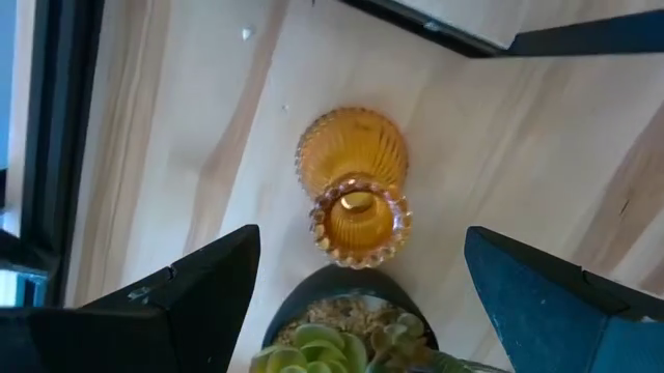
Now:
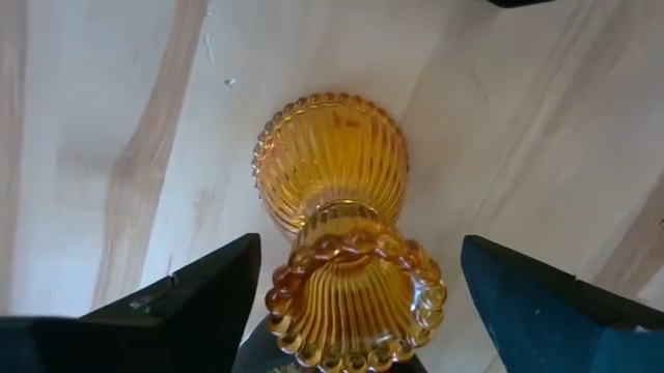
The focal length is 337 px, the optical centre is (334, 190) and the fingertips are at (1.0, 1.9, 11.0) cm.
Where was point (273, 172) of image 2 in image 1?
[311, 165]
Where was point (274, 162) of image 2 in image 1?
[312, 156]
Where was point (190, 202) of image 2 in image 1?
[253, 191]
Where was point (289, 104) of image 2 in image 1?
[324, 114]
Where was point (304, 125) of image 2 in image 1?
[334, 128]
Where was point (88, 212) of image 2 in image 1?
[184, 198]
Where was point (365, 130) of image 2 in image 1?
[376, 132]
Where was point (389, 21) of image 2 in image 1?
[394, 62]
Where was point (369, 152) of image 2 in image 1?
[377, 148]
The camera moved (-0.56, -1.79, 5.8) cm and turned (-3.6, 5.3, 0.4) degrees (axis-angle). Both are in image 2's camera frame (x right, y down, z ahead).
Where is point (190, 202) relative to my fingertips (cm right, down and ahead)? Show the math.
Match in image 1: (253, 191)
Lens distortion: small
With the camera's turn undone = (253, 191) rotated by (3.6, -5.3, -0.4) degrees = (219, 170)
Shift in y = 170 - 202 = -32 px
Pixels from centre = 170 - 190 = -20 px
Depth = (focal length · move down - pixels from centre · move ahead) / shift = (337 · (-1.79) - (-20) · 5.8) / (-32) = (-603.23 - (-116)) / (-32) = -487.23 / (-32) = 15.2 cm
Right of the camera = (x - centre x) · depth / focal length = (190 - 334) · 15.2 / 337 = -6.5 cm
Down from the camera = (y - centre y) · depth / focal length = (202 - 190) · 15.2 / 337 = 0.5 cm
From the fingertips = (right, down, depth) - fingertips = (-6.5, 0.5, 15.2) - (1.0, 1.9, 11.0) = (-7.5, -1.4, 4.2) cm
Between the fingers? no
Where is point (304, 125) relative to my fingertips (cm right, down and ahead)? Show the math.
Match in image 1: (334, 128)
Lens distortion: small, but the shift is too small to rely on once the turn is undone
Depth by eye ≈ 13.3 cm
Right of the camera = (x - centre x) · depth / focal length = (304 - 334) · 13.3 / 337 = -1.2 cm
Down from the camera = (y - centre y) · depth / focal length = (125 - 190) · 13.3 / 337 = -2.6 cm
From the fingertips = (right, down, depth) - fingertips = (-1.2, -2.6, 13.3) - (1.0, 1.9, 11.0) = (-2.2, -4.5, 2.3) cm
Between the fingers? no
